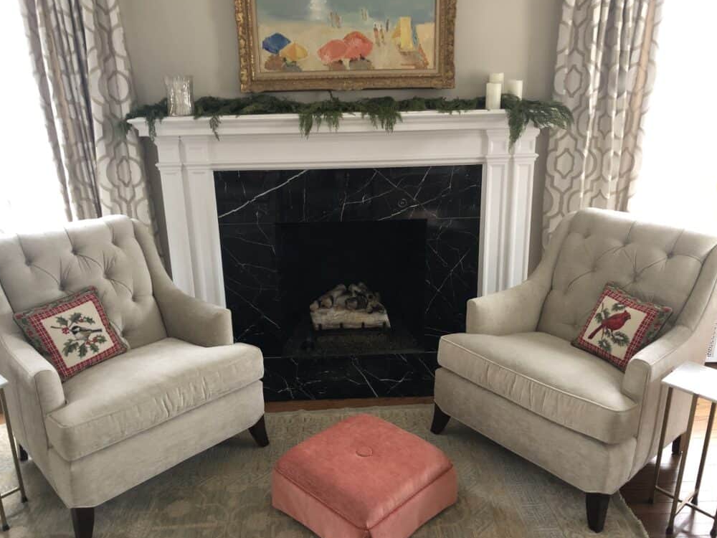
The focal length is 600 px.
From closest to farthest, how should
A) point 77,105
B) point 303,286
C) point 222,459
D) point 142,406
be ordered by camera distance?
1. point 142,406
2. point 222,459
3. point 77,105
4. point 303,286

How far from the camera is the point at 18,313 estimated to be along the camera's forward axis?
7.24 ft

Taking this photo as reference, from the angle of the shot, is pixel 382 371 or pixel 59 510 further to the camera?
pixel 382 371

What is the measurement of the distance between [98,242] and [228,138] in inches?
32.0

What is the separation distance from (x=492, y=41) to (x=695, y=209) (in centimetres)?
140

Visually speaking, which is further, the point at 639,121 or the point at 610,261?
the point at 639,121

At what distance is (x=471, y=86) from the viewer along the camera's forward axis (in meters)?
3.09

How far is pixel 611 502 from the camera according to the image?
2.20 metres

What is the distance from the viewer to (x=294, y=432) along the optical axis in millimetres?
2698

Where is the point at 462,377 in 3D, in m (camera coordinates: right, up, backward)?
(0.43, -0.45, -2.45)

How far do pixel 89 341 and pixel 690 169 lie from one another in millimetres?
3020

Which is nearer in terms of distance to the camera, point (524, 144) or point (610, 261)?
point (610, 261)

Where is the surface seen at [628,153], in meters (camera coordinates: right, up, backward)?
(1.41, 0.61, -3.13)

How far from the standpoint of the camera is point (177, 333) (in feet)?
8.60

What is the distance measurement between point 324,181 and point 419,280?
78cm

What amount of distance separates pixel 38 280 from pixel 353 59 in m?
1.76

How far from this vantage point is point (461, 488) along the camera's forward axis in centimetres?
229

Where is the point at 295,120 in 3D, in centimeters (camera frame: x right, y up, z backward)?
(-30, 71, -284)

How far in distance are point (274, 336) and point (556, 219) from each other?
5.41 feet

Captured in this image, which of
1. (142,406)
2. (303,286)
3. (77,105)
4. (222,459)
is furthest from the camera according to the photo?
(303,286)

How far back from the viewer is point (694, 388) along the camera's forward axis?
1.92 metres

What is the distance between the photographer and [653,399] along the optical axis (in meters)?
2.04

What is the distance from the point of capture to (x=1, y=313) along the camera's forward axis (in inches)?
86.1
